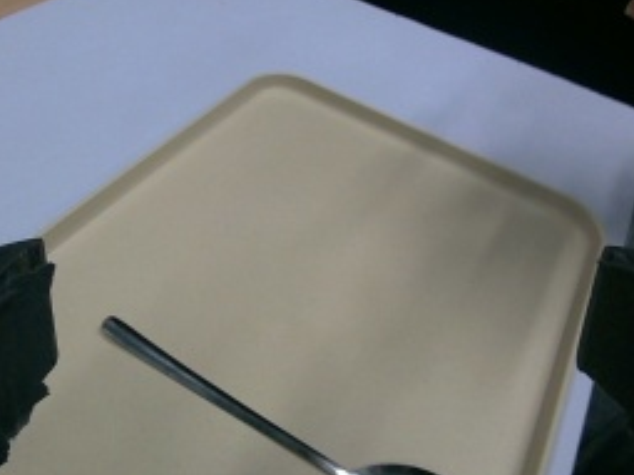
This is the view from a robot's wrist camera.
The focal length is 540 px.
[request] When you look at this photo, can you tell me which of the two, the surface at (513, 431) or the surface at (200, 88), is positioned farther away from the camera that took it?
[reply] The surface at (200, 88).
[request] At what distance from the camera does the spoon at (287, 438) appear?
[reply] 23.8 centimeters.
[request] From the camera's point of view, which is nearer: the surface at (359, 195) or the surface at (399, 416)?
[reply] The surface at (399, 416).
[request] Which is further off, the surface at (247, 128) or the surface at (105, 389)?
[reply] The surface at (247, 128).
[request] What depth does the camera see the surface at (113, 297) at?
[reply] 27.1 centimeters.
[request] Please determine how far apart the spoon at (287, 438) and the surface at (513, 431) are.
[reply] 10.9 centimeters.
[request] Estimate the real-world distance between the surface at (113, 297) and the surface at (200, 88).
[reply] 20.4 centimeters.
